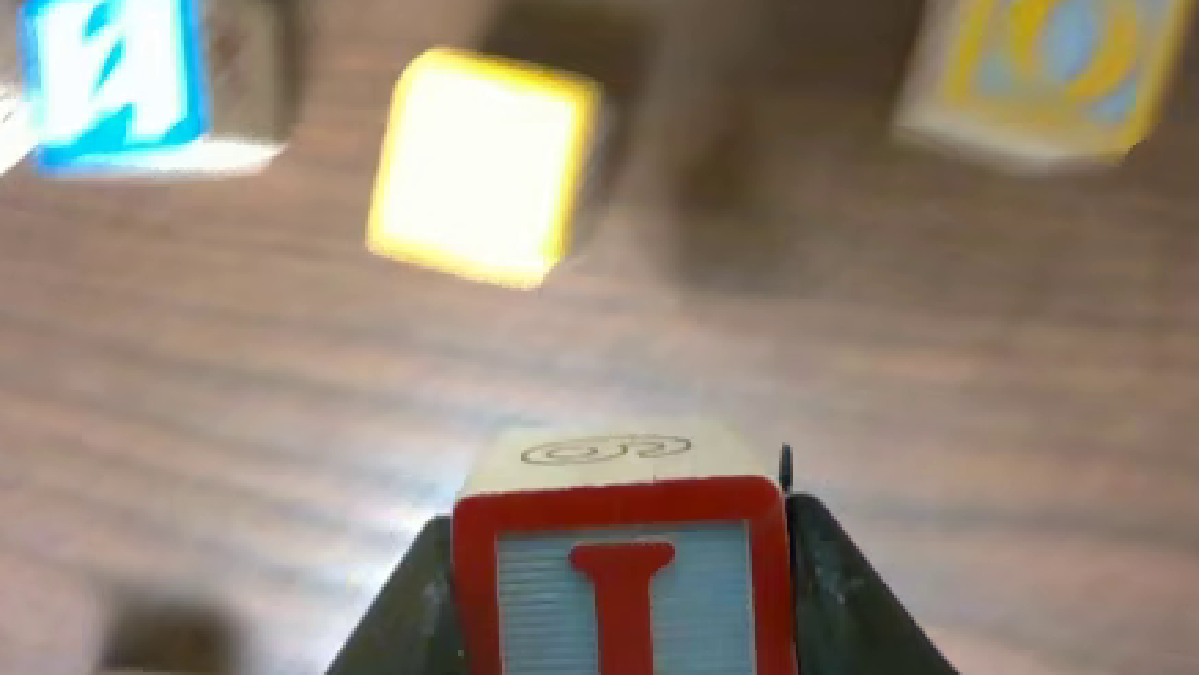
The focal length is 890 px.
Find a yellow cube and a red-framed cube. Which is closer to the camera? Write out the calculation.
Yellow cube: at (489, 138), depth ~ 13.7 cm
Red-framed cube: at (618, 528), depth ~ 8.2 cm
Compare the depths: 8.2 < 13.7
Closer to the camera: red-framed cube
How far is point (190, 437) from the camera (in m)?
0.180
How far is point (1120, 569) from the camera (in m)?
0.159
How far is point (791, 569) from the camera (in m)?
0.081
